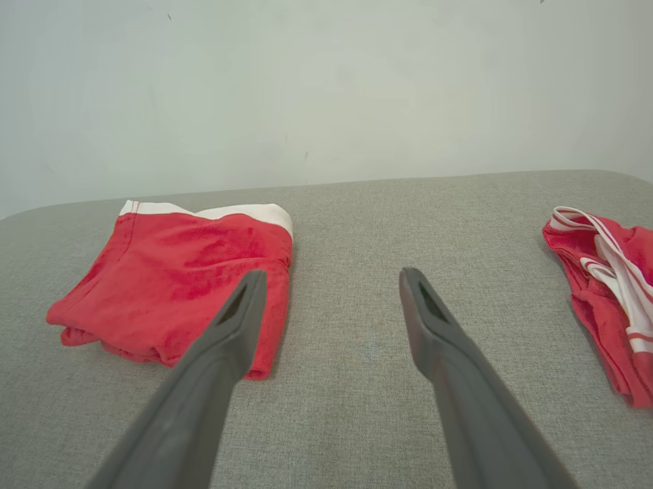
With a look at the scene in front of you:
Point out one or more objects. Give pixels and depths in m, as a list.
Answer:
- garment (181,278): 0.263 m

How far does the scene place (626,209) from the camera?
347 millimetres

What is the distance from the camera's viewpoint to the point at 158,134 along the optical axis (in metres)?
0.680

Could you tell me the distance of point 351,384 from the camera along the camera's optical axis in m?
0.213

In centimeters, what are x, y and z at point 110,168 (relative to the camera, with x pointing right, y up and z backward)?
(-45.3, 16.0, -73.4)

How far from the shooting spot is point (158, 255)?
0.920 feet

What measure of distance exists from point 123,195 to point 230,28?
42.8cm

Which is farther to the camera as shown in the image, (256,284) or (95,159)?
(95,159)

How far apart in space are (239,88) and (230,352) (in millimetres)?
622

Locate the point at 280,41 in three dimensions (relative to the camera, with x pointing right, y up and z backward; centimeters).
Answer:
(-7.3, 32.6, -56.3)

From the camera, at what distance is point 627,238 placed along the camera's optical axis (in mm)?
246

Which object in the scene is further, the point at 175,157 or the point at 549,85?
the point at 175,157

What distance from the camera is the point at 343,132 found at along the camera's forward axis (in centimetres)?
62.1

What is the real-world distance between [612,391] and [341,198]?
13.08 inches

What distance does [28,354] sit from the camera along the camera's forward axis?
0.280m

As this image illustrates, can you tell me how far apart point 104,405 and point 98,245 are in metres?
0.240

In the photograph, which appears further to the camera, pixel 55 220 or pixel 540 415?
pixel 55 220

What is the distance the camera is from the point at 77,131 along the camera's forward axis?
0.702 metres
